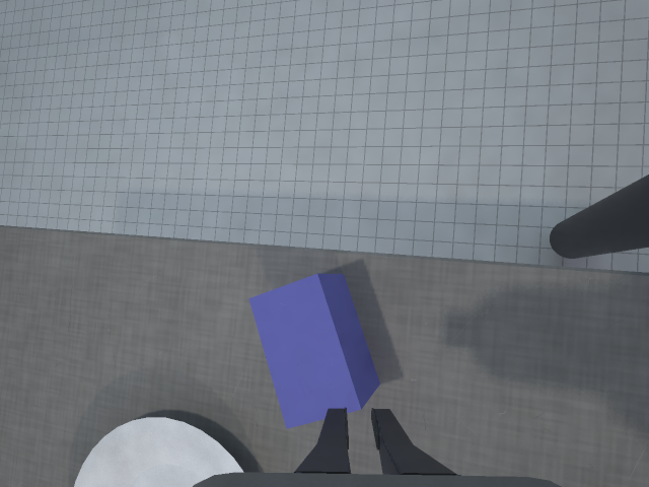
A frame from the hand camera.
Q: In three-dimensional space, how far apart are the block located at (x=314, y=348) and the spot at (x=377, y=217)?
A: approx. 89 centimetres
Q: Looking at this photo, what's the depth of the spot at (x=571, y=463)?
A: approx. 23 centimetres
Q: Is the block located at (x=314, y=348) nearer to the point the photo was taken from than the spot at (x=8, y=335)?
A: yes
Q: Tell me how far into the scene the spot at (x=330, y=161) sits, measured from the camera.
A: approx. 115 centimetres
Q: Would you say the spot at (x=465, y=407) sits under 40 centimetres away from the camera?
A: yes
Q: Where along the depth axis is the spot at (x=605, y=24), counting from the camera?
A: approx. 97 centimetres
Q: What distance separates the spot at (x=605, y=24) from the spot at (x=221, y=196)?
A: approx. 106 centimetres
Q: depth from camera for the spot at (x=221, y=196)
A: approx. 125 centimetres
